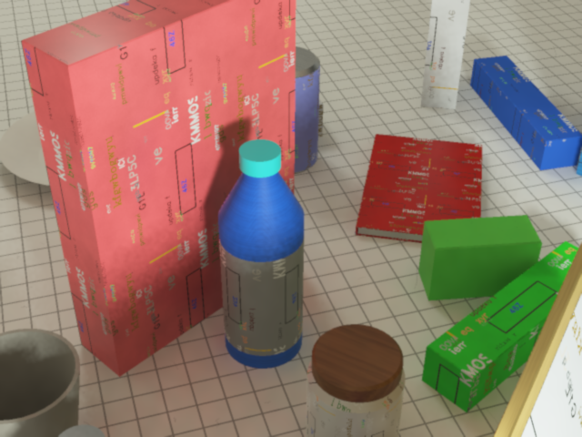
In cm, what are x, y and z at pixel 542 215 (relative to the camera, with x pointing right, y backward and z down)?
(25.3, -87.4, -0.3)

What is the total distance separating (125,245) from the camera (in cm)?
63.7

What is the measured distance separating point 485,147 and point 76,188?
0.527m

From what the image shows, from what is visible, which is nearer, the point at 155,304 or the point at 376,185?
the point at 155,304

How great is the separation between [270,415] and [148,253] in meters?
0.156

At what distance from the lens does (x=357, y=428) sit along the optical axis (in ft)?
1.883

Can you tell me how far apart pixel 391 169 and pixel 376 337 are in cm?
35.5

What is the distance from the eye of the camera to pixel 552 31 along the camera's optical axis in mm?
1214

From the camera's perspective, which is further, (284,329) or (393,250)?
(393,250)

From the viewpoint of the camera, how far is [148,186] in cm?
62.8

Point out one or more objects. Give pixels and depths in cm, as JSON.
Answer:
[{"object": "jar", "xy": [355, 383], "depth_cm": 55.9}, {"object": "block", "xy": [476, 255], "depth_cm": 74.4}]

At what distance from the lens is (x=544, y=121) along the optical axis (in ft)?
3.103

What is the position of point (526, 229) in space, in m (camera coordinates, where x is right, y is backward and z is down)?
(0.206, -0.756, 0.010)

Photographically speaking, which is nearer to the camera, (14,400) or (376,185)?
(14,400)

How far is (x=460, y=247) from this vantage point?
73.7 cm

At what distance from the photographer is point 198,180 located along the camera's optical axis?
26.24 inches

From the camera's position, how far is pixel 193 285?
71.8 cm

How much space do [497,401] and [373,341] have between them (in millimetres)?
153
